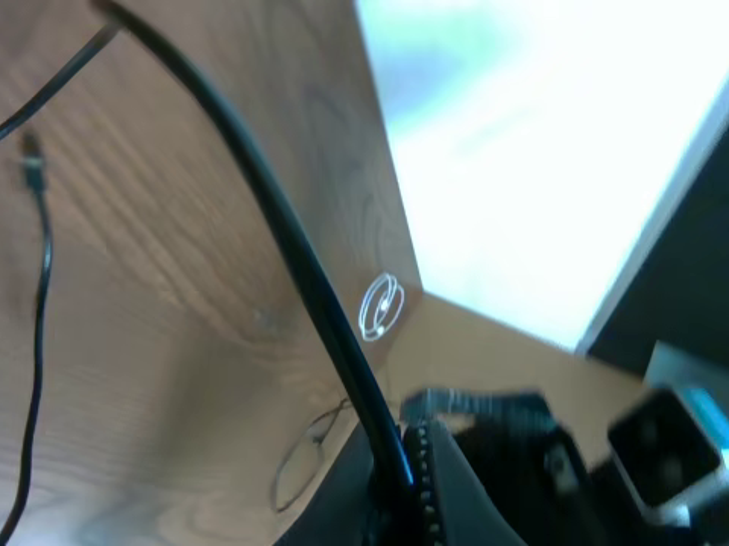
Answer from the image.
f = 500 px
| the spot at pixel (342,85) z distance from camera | 554 millimeters |
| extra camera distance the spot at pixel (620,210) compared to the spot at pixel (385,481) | 500 millimeters |
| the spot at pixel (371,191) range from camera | 716 millimeters |
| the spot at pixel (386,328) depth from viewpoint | 1014 millimeters |
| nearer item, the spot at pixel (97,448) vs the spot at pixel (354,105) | The spot at pixel (97,448) |
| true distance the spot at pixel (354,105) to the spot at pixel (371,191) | 151 millimeters |
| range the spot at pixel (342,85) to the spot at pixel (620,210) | 360 millimeters |
